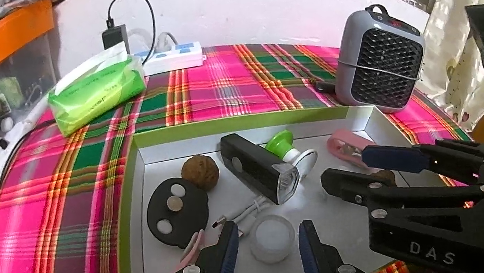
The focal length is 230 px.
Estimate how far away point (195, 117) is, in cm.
22.9
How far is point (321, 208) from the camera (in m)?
0.168
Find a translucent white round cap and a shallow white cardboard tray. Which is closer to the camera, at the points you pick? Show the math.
Translucent white round cap: at (271, 238), depth ≈ 13.2 cm
Shallow white cardboard tray: at (138, 155), depth ≈ 16.4 cm
Depths: 13.2 < 16.4
Closer to the camera: translucent white round cap
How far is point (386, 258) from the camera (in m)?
0.141
